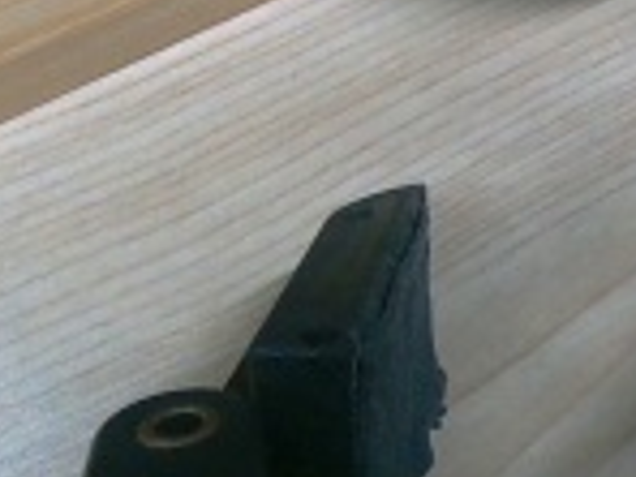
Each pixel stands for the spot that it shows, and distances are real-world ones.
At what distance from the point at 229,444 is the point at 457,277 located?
0.052 meters

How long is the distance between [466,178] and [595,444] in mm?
38

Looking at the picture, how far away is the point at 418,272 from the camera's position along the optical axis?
86 mm

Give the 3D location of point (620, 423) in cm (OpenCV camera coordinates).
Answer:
(3.4, 2.1, 10.1)

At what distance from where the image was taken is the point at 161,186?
5.01 inches

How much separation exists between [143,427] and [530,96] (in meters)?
0.074

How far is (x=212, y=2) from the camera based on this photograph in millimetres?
135

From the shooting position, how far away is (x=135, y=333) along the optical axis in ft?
0.387

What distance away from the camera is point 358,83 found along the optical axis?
13.0 centimetres

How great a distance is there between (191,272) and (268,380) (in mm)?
52

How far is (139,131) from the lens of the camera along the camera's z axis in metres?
0.132

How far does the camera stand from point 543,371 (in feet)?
0.346

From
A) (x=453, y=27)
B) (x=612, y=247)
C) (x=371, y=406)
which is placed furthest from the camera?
(x=453, y=27)

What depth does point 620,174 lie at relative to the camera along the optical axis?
0.379 feet

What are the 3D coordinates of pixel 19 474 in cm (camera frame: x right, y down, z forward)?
(-3.2, 2.6, 11.2)

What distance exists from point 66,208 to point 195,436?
0.065m

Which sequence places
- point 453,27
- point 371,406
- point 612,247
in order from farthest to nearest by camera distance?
point 453,27
point 612,247
point 371,406

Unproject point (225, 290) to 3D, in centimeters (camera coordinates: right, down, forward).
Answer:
(-1.0, 0.6, 11.8)

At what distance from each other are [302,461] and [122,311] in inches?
2.11

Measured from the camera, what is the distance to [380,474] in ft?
0.239

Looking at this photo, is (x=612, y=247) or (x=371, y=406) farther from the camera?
(x=612, y=247)

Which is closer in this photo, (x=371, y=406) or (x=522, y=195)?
(x=371, y=406)
